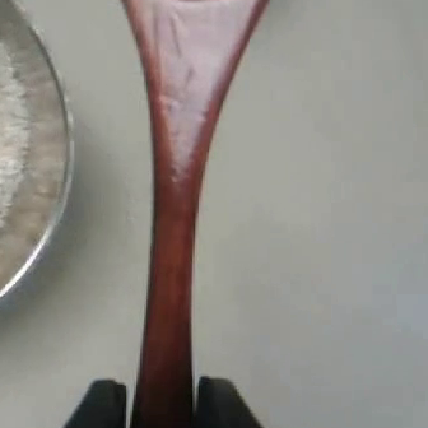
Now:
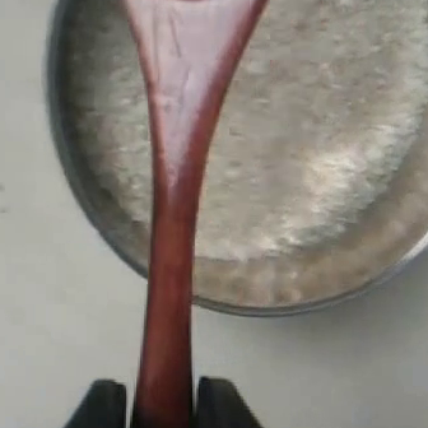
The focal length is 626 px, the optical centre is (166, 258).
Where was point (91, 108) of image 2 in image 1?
out of view
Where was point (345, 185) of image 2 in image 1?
out of view
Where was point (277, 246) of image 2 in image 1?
out of view
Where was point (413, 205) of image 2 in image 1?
[23, 240]
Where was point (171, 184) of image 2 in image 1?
moved
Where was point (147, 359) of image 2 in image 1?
moved
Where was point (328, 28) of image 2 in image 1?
out of view
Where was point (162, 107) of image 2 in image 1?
moved
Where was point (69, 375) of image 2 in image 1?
out of view
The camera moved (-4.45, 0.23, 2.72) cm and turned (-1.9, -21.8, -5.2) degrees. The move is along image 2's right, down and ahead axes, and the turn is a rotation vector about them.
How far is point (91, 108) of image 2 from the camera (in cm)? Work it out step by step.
Same point in image 1: out of view, so can't triangulate
Depth ≈ 19.5 cm
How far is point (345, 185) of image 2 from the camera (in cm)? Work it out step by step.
Same point in image 1: out of view, so can't triangulate
Depth ≈ 22.3 cm
